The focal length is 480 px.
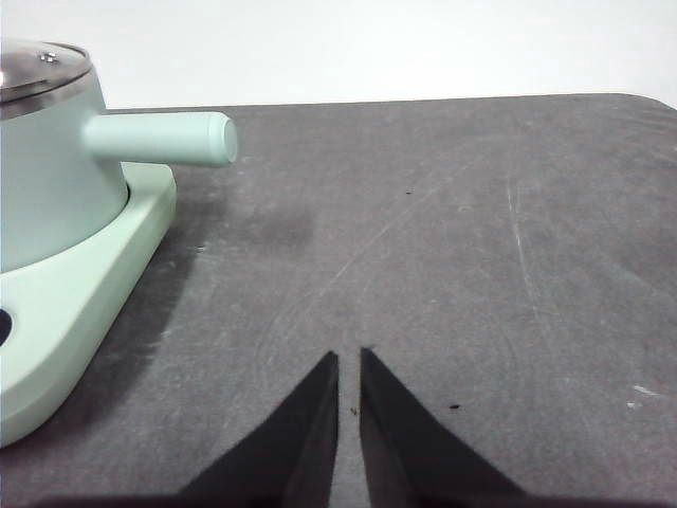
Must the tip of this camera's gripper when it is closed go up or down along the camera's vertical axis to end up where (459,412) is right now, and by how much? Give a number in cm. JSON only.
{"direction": "down", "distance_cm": 5.3}

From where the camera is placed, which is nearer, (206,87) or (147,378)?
(147,378)

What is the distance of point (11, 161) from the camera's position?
0.802 feet

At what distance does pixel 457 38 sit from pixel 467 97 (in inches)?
3.30

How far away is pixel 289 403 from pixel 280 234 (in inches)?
12.16

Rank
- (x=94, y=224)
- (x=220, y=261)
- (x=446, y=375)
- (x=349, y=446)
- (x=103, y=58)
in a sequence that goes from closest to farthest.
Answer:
(x=349, y=446)
(x=446, y=375)
(x=94, y=224)
(x=220, y=261)
(x=103, y=58)

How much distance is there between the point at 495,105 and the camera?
26.05 inches

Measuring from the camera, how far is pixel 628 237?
0.381m

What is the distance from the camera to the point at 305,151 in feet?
1.777

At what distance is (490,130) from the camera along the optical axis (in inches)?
22.95

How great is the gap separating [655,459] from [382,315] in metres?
0.159

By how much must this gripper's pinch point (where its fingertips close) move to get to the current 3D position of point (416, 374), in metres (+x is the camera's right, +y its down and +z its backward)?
(0.038, 0.039, -0.146)

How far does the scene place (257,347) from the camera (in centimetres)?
28.8

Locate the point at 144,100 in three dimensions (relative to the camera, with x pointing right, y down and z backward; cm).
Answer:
(-29.0, -21.8, -68.6)

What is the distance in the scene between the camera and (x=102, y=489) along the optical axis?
8.53 inches

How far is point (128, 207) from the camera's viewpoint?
320mm

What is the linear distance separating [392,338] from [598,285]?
0.153 m

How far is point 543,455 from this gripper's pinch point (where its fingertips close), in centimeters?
15.3

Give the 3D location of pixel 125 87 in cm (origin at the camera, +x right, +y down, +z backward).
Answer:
(-31.3, -23.3, -67.6)

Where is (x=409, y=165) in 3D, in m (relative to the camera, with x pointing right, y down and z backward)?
(0.066, -0.092, -0.504)

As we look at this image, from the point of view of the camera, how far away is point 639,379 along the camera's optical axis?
26.2 centimetres

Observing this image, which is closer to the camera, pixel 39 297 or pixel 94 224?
pixel 39 297

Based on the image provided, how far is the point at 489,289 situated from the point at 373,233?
10.7 centimetres

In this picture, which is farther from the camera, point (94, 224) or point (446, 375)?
point (94, 224)

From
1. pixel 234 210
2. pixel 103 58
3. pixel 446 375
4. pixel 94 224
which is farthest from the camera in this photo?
pixel 103 58

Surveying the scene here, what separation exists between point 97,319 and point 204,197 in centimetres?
21.8

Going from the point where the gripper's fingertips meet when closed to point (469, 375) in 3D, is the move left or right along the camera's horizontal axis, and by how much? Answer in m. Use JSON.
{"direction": "right", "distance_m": 0.067}
